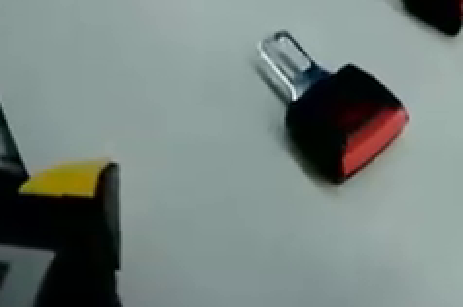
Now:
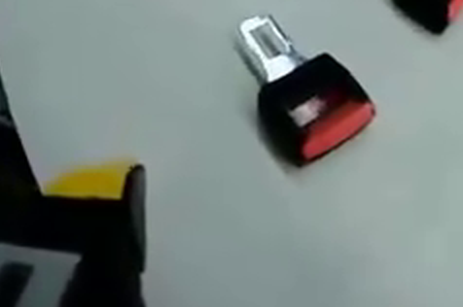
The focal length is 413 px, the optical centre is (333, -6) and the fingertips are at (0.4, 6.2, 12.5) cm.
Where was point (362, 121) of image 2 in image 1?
[396, 129]
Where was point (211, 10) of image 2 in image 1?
[220, 34]
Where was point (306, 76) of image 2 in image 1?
[333, 90]
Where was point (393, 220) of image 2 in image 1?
[436, 225]
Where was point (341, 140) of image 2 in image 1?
[377, 151]
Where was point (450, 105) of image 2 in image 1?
out of view
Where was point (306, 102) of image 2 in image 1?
[338, 117]
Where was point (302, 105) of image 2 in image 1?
[335, 121]
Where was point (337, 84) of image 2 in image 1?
[367, 94]
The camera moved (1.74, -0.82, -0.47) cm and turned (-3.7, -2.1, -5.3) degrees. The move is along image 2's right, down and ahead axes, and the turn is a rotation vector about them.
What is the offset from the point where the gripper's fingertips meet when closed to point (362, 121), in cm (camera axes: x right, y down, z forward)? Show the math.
Match in image 1: (396, 129)
Lens distortion: small
Corrected for the turn = (396, 129) rotated by (3.7, 2.1, 5.3) degrees = (399, 107)
Parallax in x = 399 - 362 = 37 px
Pixels from centre = 399 - 333 = 66 px
Depth = (focal length × move right - pixels from centre × move ahead) / parallax = (413 × 1.74 - 66 × (-0.47)) / 37 = (718.62 - (-31.02)) / 37 = 749.64 / 37 = 20.3 cm
Right of the camera ≈ 1.5 cm
Down from the camera ≈ 6.5 cm
Offset = (right, down, depth) - fingertips = (1.5, 6.5, 20.3) - (0.4, 6.2, 12.5) = (1.1, 0.3, 7.8) cm
Is that point where the fingertips would close? no
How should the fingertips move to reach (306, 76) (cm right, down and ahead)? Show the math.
Match in image 1: (333, 90)
Lens distortion: small
Corrected for the turn = (333, 90) rotated by (3.7, 2.1, 5.3) degrees = (340, 63)
Parallax in x = 340 - 306 = 34 px
Pixels from centre = 340 - 333 = 7 px
Depth = (focal length × move right - pixels from centre × move ahead) / parallax = (413 × 1.74 - 7 × (-0.47)) / 34 = (718.62 - (-3.29)) / 34 = 721.91 / 34 = 21.2 cm
Right of the camera = (x - centre x) × depth / focal length = (306 - 333) × 21.2 / 413 = -1.4 cm
Down from the camera = (y - centre y) × depth / focal length = (76 - (-6)) × 21.2 / 413 = 4.2 cm
Offset = (right, down, depth) - fingertips = (-1.4, 4.2, 21.2) - (0.4, 6.2, 12.5) = (-1.8, -2.0, 8.7) cm
Is that point where the fingertips would close? no
